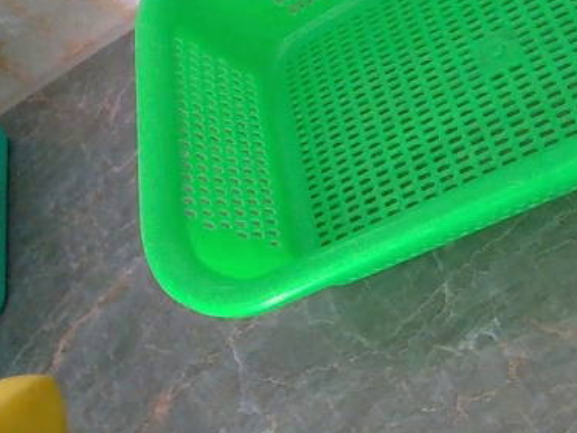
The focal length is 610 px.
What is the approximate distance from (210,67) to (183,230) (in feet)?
0.433

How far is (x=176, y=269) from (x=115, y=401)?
0.562 ft

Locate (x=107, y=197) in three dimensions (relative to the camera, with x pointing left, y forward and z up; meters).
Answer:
(0.140, 0.497, 0.015)

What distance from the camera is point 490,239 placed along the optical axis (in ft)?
1.015

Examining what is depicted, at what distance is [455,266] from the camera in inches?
12.44

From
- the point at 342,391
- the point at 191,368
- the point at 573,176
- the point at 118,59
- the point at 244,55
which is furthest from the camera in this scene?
the point at 118,59

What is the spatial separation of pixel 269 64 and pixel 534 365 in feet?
0.878

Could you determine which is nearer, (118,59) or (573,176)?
(573,176)

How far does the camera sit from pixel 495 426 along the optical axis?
280 millimetres

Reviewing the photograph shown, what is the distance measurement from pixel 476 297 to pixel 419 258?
40 millimetres

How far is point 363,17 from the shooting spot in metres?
0.403

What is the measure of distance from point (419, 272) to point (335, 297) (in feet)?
0.172

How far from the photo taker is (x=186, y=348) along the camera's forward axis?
401 mm

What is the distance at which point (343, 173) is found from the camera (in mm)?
371

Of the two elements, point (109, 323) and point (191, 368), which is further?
point (109, 323)

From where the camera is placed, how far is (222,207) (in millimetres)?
341

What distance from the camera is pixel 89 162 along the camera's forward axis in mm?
527

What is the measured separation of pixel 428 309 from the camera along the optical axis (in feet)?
1.038

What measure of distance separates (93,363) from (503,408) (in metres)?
0.284

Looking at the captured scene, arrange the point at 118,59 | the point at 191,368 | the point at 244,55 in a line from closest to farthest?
the point at 191,368 < the point at 244,55 < the point at 118,59

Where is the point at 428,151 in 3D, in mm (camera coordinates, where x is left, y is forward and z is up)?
(-80, 339, 37)

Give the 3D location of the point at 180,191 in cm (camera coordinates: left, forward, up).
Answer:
(5.5, 32.2, 1.3)

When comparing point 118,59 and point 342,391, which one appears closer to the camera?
point 342,391
